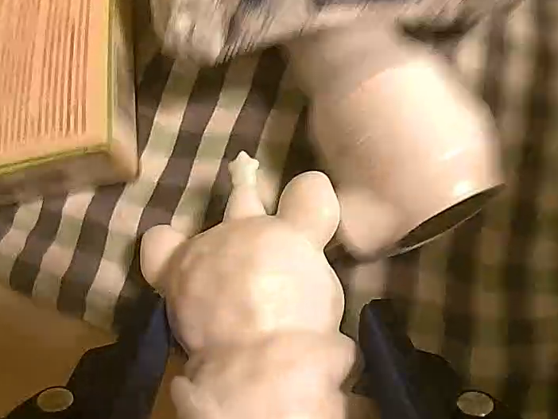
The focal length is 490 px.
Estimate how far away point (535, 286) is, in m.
0.126
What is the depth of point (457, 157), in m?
0.099
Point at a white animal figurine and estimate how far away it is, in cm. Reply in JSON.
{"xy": [255, 299], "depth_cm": 10.0}
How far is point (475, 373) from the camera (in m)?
0.117
